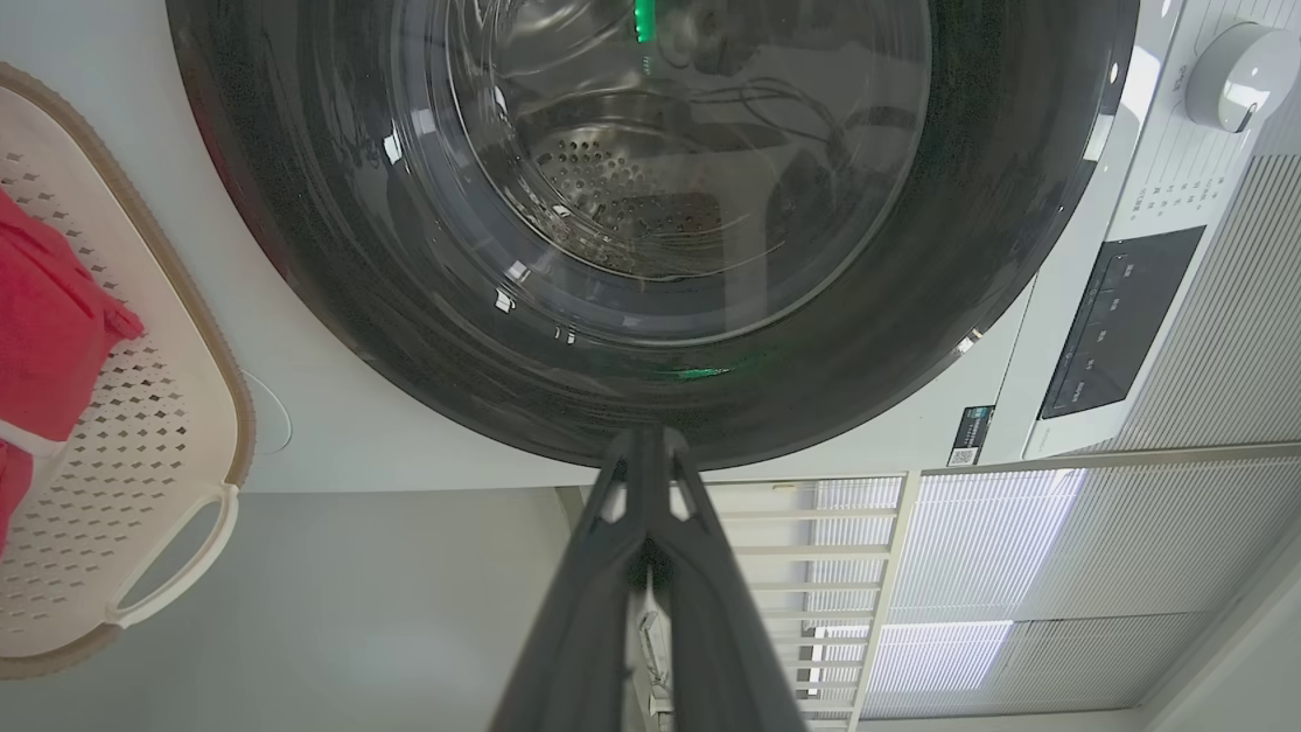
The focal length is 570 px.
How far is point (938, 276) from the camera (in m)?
0.350
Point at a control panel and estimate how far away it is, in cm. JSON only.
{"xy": [1109, 323], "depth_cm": 41.7}
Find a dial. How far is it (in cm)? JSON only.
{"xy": [1243, 77], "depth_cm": 31.0}
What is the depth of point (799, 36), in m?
0.332
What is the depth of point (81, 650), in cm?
29.3
